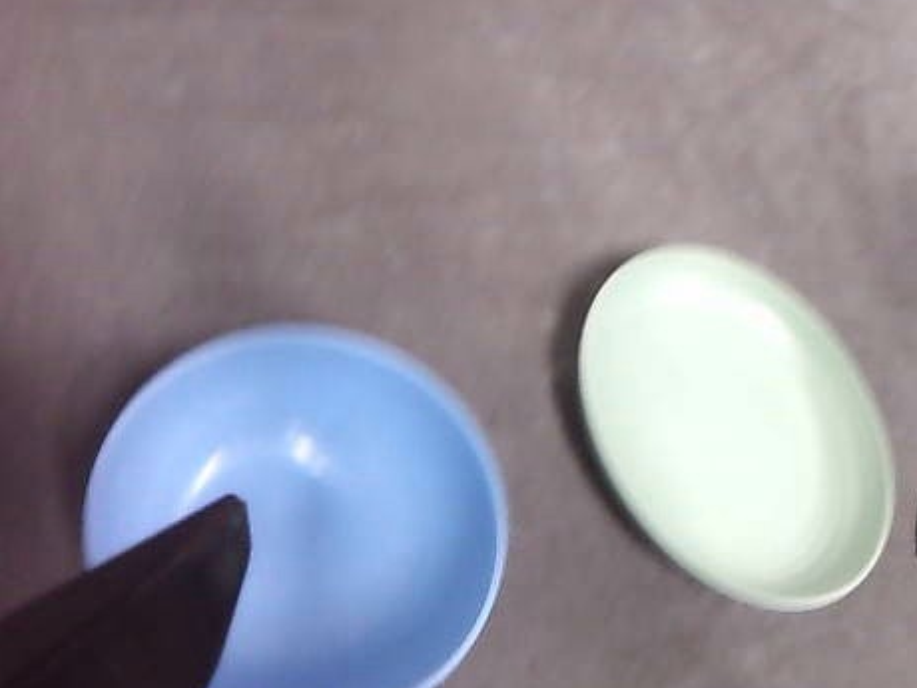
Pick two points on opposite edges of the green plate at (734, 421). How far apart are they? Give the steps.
Physical span ≈ 19.9 cm
Opposite edges: (626, 262), (846, 592)
Span in the image = √((846 − 626)² + (592 − 262)²) = 397 px
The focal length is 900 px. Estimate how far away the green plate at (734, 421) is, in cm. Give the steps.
Distance from the camera = focal length × physical span ÷ span in the image = 900 × 19.9 ÷ 397 = 45.1 cm
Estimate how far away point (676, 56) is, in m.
0.657
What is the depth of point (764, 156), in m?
0.651
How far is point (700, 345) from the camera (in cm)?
50.9
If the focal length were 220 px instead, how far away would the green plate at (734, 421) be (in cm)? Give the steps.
Distance from the camera = focal length × physical span ÷ span in the image = 220 × 19.9 ÷ 397 = 11.0 cm
